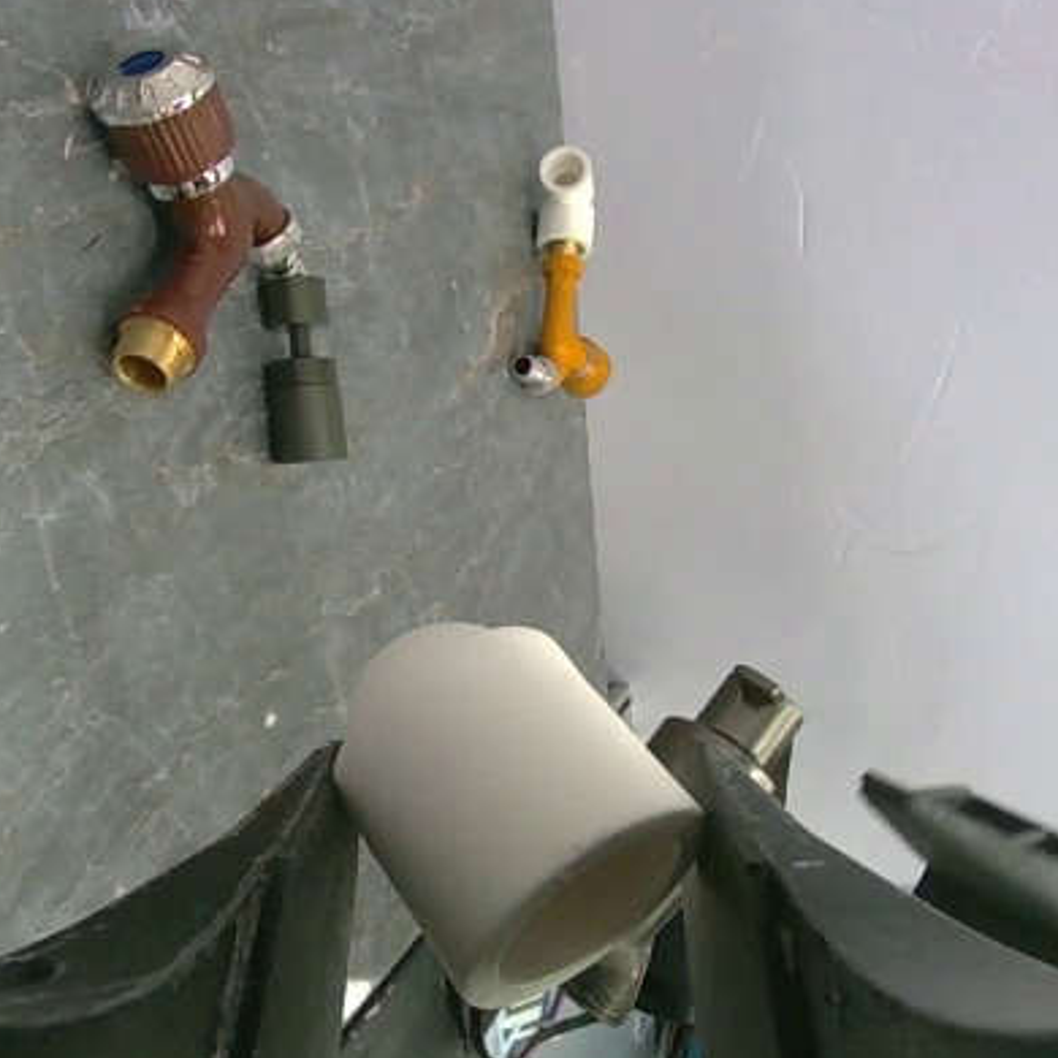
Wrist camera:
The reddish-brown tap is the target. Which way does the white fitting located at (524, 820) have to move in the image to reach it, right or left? left
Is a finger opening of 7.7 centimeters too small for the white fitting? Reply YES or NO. NO
